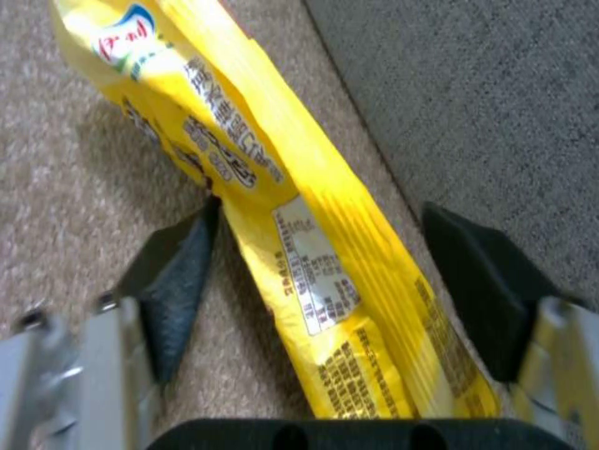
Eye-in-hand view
Find the yellow wrapper. Give the pixel, then the depth in centimetres. Don't guess: give "skip" if it isn't shown.

(299, 250), 11.0 cm

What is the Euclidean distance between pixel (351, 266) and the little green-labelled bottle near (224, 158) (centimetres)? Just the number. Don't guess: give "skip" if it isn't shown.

skip

